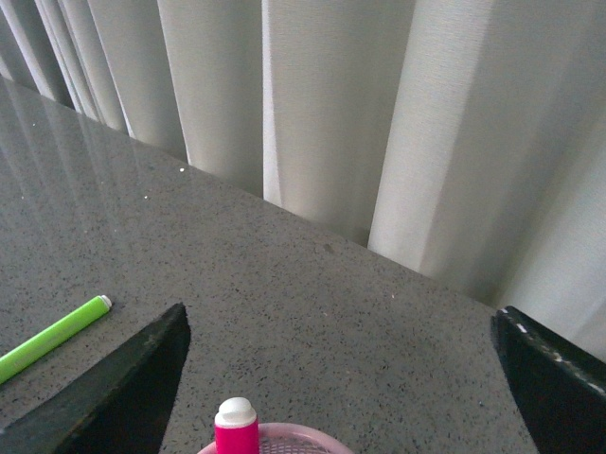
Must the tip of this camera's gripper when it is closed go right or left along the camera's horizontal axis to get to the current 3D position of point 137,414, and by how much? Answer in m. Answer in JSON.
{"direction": "left", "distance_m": 0.041}

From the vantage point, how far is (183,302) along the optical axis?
335 millimetres

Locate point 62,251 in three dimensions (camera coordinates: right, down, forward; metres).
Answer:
(-0.251, 0.020, 0.388)

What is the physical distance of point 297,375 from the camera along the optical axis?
0.280 m

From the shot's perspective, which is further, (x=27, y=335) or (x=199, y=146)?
(x=199, y=146)

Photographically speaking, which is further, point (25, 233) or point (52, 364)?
point (25, 233)

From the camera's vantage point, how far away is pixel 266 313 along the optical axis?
0.327 metres

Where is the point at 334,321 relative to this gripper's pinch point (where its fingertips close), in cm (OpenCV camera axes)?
(1.9, 5.4, 22.2)

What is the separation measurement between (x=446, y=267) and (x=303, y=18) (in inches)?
10.49

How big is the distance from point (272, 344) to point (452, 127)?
0.218 meters

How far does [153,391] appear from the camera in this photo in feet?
0.268

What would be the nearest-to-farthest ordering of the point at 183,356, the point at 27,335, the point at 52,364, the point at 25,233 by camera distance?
the point at 183,356 → the point at 52,364 → the point at 27,335 → the point at 25,233

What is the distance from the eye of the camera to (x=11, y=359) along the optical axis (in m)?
0.272

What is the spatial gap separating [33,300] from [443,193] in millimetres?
372

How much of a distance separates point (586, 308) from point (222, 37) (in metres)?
0.419

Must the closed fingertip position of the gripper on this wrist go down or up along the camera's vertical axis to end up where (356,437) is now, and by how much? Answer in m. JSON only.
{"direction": "down", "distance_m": 0.112}

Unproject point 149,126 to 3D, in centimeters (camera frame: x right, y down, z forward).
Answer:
(-23.3, -15.9, 56.7)

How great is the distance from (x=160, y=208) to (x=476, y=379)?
37.6 cm

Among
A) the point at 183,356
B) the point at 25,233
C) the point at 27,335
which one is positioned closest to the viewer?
the point at 183,356

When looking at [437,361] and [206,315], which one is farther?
[206,315]

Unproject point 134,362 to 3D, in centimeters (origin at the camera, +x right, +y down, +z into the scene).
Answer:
(-3.4, 2.6, 7.5)

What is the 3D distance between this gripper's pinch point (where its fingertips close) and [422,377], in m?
0.217

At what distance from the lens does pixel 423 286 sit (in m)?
0.359

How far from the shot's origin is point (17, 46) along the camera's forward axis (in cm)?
75.8

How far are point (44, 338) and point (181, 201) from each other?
0.725ft

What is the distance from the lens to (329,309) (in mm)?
333

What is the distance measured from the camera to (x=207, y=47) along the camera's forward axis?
1.341 feet
